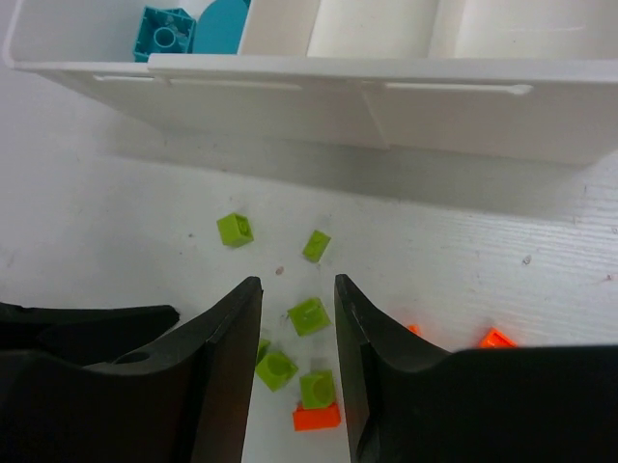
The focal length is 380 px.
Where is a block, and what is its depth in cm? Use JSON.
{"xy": [310, 318], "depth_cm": 20.1}
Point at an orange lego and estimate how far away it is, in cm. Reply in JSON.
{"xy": [323, 419], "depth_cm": 19.3}
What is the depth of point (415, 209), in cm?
19.9
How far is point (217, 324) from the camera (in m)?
0.10
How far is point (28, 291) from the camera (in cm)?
30.1
